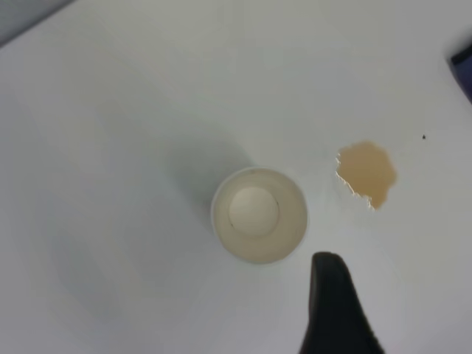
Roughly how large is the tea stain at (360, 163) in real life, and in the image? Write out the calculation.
Physical span ≈ 7.0 cm
Opposite edges: (344, 147), (388, 190)
Span in pixels = √((388 - 344)² + (190 - 147)²) = 62 px
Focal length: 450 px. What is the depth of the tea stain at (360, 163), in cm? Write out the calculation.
Depth = focal length × physical span / span in pixels = 450 × 7.0 / 62 = 50.8 cm
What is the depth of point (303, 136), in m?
0.514
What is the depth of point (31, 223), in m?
0.505
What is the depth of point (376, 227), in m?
0.516
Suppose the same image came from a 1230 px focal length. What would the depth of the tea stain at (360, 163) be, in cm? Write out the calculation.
Depth = focal length × physical span / span in pixels = 1230 × 7.0 / 62 = 138.9 cm
